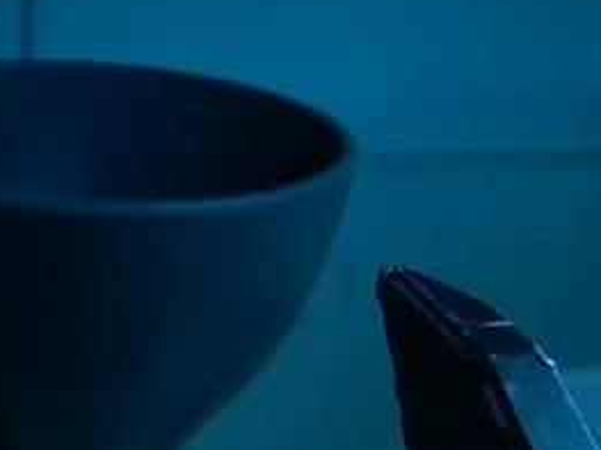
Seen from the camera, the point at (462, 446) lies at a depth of 9 centimetres.
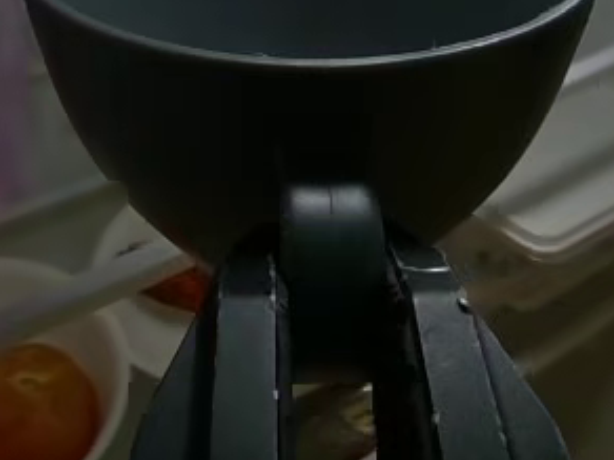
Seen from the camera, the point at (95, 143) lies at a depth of 13 centimetres.
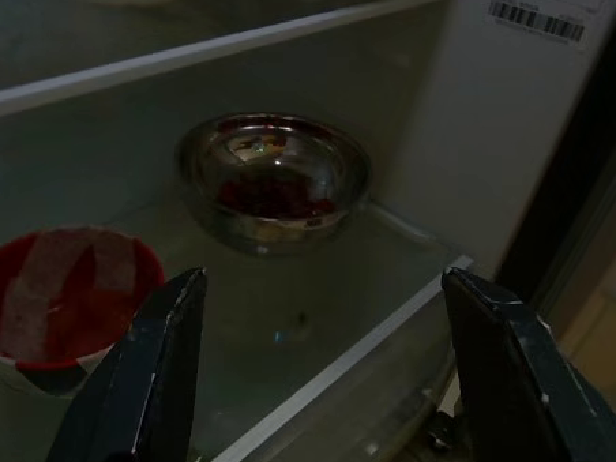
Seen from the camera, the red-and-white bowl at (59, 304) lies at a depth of 40 centimetres.
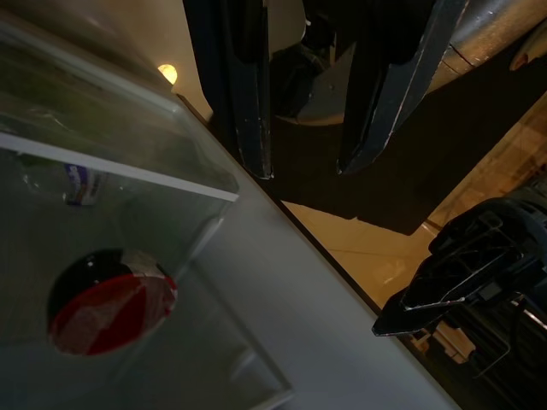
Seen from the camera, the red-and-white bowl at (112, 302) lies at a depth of 40 centimetres.
